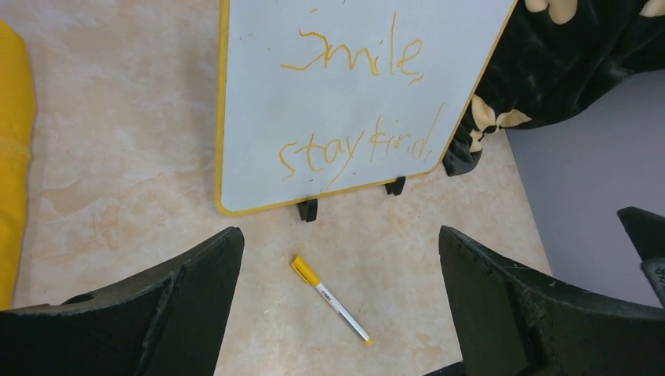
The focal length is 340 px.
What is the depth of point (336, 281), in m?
0.423
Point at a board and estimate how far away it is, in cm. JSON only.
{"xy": [350, 74], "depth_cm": 33.1}
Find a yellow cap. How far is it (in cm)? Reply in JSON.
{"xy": [301, 268], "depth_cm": 39.2}
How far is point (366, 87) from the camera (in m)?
0.353
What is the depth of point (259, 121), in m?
0.306
